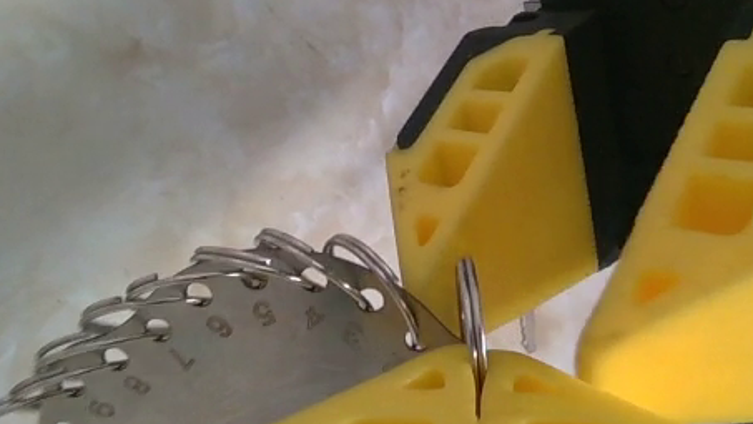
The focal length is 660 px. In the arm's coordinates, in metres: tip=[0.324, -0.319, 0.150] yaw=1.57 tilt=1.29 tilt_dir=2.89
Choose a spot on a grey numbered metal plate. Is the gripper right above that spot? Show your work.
Grey numbered metal plate: at (201, 383)
Spot straight below the gripper: (479, 383)
Gap right in the picture ≈ -0.024 m
Gap up in the picture ≈ 0.007 m
Picture right, in the arm's axes = (cos(yaw), sin(yaw)) = (cos(1.57), sin(1.57)) = (0.001, 1.000)
Picture up, in the arm's axes = (-sin(yaw), cos(yaw)) = (-1.000, 0.001)
Move = gap right * picture right + gap up * picture up = -0.024 * (0.001, 1.000) + 0.007 * (-1.000, 0.001) = (-0.007, -0.024) m
New position = tip + move = (0.324, -0.319) + (-0.007, -0.024) = (0.317, -0.343) m
Distance to move = sqrt((-0.007)^2 + (-0.024)^2) = 0.025 m
Lined up (within 0.02 m)? 0.025 >= 0.02, so no
